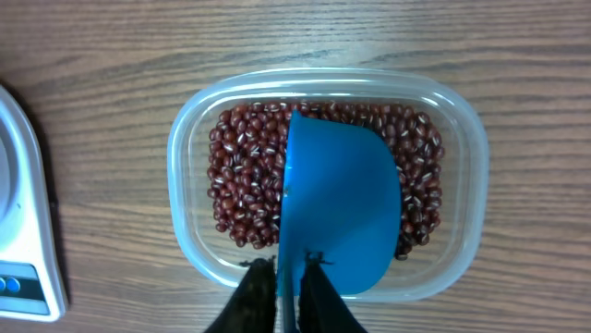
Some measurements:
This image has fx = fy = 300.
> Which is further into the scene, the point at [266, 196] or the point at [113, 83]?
point at [113, 83]
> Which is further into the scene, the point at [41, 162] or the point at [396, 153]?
point at [41, 162]
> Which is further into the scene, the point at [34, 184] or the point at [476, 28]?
point at [34, 184]
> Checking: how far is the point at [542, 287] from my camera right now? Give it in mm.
218
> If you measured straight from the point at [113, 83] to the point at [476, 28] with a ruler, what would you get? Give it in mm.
261
